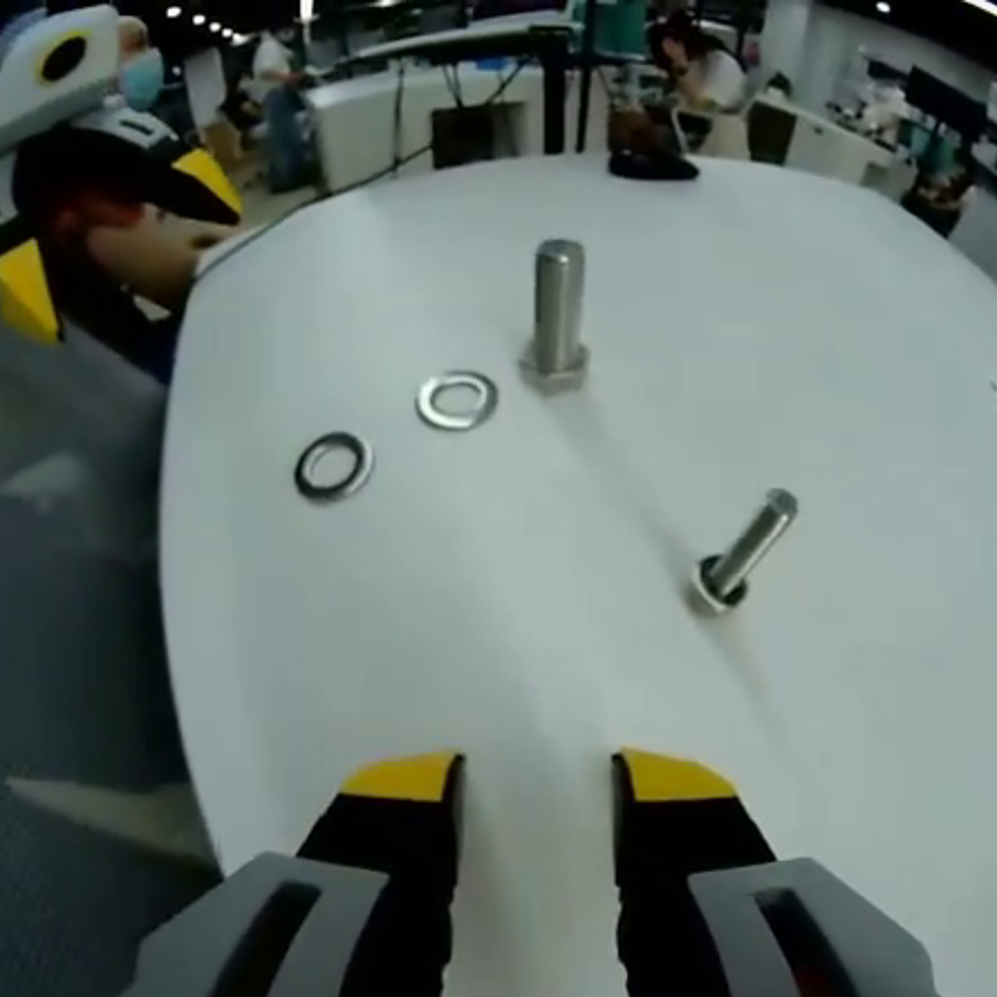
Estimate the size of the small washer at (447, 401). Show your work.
Real size ≈ 3.6 cm
Opposite edges: (417, 401), (496, 401)
Size in pixels = 496 - 417 = 79 px
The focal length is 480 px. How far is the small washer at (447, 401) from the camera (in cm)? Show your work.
Distance from the camera = focal length * real size / size in pixels = 480 * 3.6 / 79 = 21.9 cm
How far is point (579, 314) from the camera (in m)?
0.179
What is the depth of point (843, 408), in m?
0.208
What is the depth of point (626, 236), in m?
0.294
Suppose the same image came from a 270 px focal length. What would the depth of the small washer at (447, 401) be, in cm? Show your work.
Distance from the camera = focal length * real size / size in pixels = 270 * 3.6 / 79 = 12.3 cm
